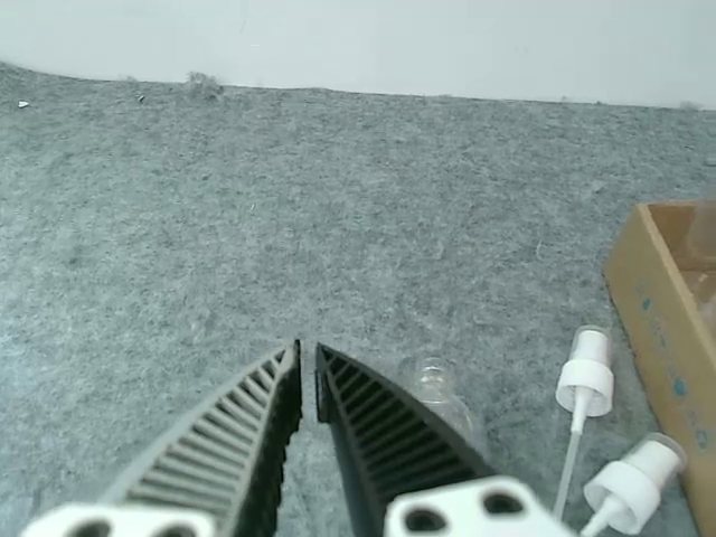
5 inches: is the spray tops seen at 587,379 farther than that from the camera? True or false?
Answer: true
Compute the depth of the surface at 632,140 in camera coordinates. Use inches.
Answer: 17.2 inches
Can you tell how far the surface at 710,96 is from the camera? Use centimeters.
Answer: 47.3 centimeters
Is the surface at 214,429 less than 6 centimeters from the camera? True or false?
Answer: false
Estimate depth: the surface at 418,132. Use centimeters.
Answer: 44.1 centimeters
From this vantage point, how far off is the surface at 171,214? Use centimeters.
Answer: 38.6 centimeters
